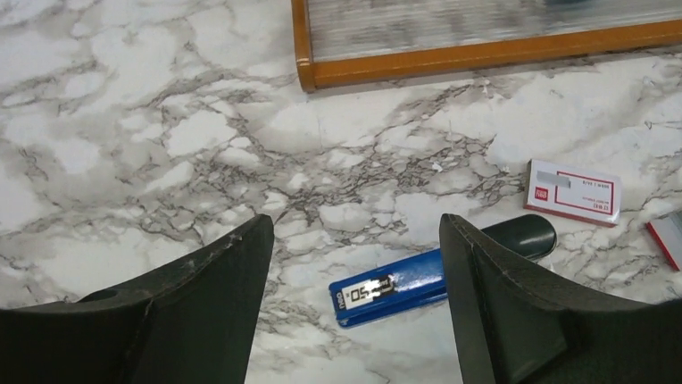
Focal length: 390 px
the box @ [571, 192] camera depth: 0.292 m
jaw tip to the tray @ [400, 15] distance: 0.277 m
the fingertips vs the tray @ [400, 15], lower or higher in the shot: Lower
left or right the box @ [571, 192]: Right
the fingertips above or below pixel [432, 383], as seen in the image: Above
